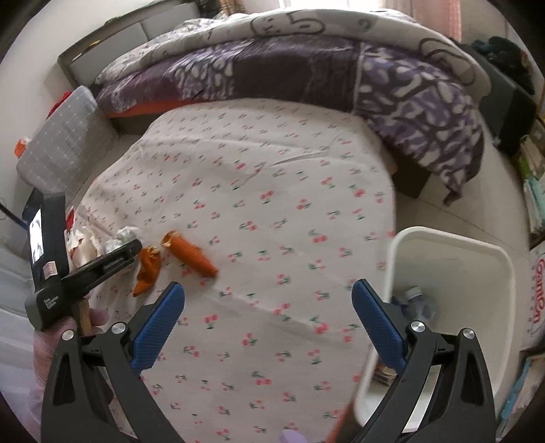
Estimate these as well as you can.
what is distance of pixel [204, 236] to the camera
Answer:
Approximately 24 centimetres.
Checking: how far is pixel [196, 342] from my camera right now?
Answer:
Approximately 18 centimetres.
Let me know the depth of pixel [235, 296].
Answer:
Approximately 20 centimetres.
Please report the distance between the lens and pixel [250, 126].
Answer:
Approximately 31 centimetres.
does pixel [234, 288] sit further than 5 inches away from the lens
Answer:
Yes.
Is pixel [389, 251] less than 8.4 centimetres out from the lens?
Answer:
No.
